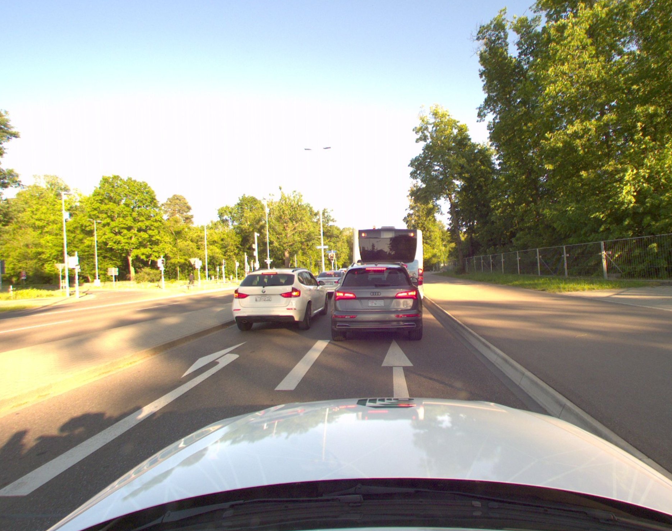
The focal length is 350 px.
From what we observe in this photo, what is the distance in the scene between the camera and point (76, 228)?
73878 mm

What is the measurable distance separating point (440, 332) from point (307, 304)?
3.32 metres

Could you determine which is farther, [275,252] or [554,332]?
[275,252]

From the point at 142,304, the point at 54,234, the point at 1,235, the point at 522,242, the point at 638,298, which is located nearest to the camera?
the point at 638,298

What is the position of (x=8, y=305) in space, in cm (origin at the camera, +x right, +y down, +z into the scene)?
(-1933, 235, 2386)

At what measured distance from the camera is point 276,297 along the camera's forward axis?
8.29 m

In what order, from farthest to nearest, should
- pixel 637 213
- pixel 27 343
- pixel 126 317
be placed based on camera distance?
pixel 637 213
pixel 126 317
pixel 27 343

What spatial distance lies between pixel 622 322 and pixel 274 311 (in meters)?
7.37

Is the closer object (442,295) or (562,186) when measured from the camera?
(442,295)

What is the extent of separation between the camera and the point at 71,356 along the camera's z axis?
647cm

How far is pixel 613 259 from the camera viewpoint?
48.1 ft

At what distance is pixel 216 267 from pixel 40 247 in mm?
30629

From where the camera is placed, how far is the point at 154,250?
245ft

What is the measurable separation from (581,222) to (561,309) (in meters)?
14.0

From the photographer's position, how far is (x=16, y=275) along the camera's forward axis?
80.6m

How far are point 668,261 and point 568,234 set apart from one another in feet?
24.6

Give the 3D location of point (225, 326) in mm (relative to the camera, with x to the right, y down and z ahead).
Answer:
(-2818, 1583, 9697)

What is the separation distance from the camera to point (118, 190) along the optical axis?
71.8 metres

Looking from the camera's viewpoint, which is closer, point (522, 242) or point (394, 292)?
point (394, 292)

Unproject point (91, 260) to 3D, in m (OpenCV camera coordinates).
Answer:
(-46.20, -0.94, 74.25)

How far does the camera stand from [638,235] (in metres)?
14.7

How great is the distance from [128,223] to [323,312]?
71.2 meters

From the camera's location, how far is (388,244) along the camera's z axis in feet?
40.4
